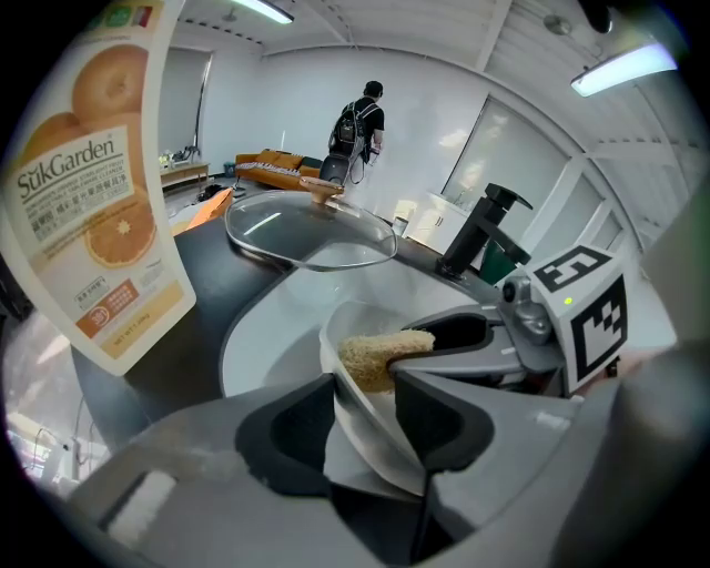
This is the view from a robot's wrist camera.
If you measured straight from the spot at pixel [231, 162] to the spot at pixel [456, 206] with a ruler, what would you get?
Around 4.06 meters, point to point.
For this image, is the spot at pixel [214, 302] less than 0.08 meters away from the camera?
Nope
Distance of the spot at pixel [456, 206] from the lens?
The camera is 1.71 meters from the spot at pixel [456, 206].
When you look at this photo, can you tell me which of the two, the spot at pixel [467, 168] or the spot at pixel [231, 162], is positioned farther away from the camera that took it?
That would be the spot at pixel [231, 162].
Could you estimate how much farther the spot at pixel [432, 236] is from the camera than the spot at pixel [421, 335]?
The spot at pixel [432, 236] is 1.90 meters farther back.
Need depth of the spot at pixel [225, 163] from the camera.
Looks like 2.32 meters.
